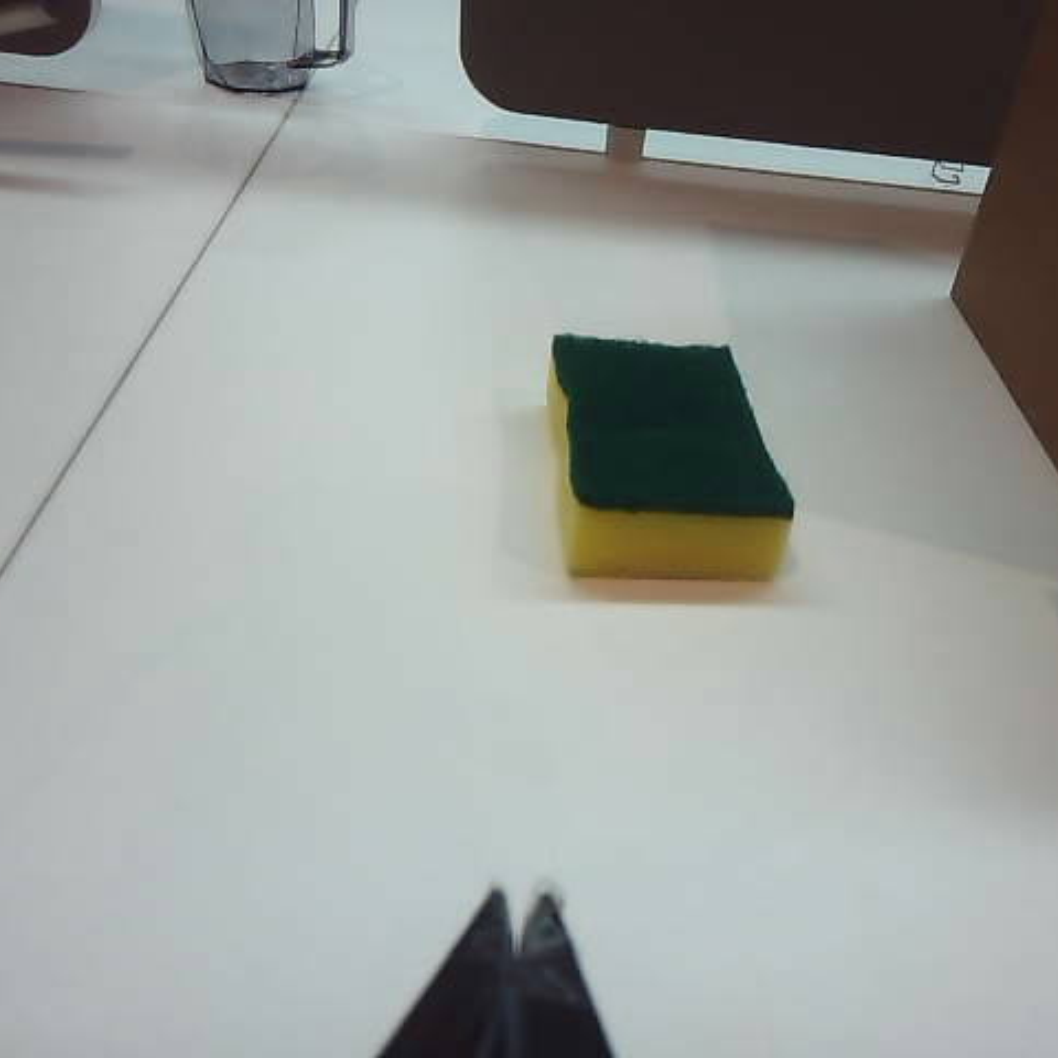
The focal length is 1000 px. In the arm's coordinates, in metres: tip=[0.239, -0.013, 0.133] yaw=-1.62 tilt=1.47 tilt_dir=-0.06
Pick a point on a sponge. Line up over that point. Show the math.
Sponge: pixel (664, 461)
Going straight down, the gripper lands: below the picture
Offset right in the picture ≈ 0.030 m
Offset up in the picture ≈ 0.219 m
Picture right, in the arm's axes = (cos(yaw), sin(yaw)) = (cos(-1.62), sin(-1.62)) = (-0.049, -0.999)
Picture up, in the arm's axes = (-sin(yaw), cos(yaw)) = (0.999, -0.049)
Move = offset right × picture right + offset up × picture up = 0.030 × (-0.049, -0.999) + 0.219 × (0.999, -0.049) = (0.217, -0.041) m
Goal = tip + move = (0.239, -0.013) + (0.217, -0.041) = (0.456, -0.054) m
Distance to move = √(0.217² + (-0.041)²) = 0.221 m
Lined up to begin with (within 0.02 m)? 0.221 ≥ 0.02, so no
